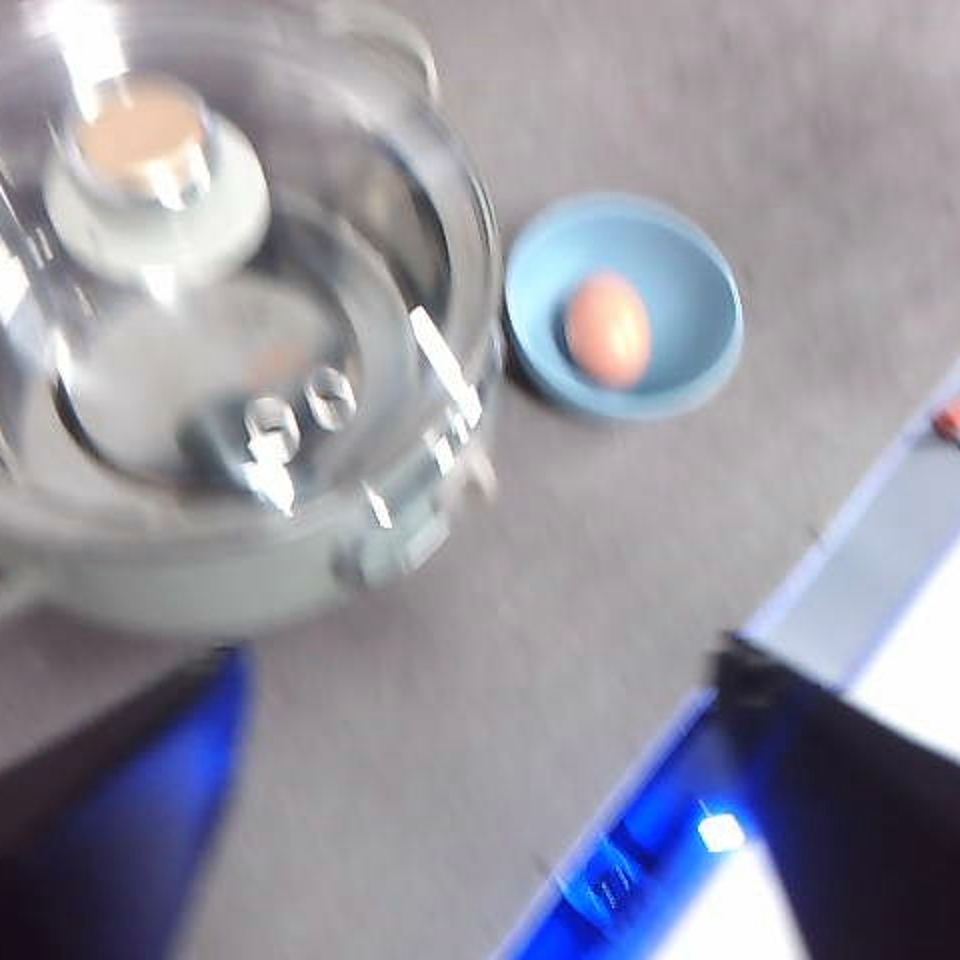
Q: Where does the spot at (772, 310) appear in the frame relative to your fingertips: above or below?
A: above
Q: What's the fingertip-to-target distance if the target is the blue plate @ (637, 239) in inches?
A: 15.3
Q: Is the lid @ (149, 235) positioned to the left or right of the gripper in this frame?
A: left
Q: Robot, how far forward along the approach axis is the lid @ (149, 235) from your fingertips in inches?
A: 7.7
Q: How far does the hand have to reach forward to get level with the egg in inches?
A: 13.8
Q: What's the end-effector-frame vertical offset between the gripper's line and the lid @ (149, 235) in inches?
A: 1.7 up
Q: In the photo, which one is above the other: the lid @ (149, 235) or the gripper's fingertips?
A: the lid @ (149, 235)
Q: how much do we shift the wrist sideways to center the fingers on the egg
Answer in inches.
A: 2.6 right
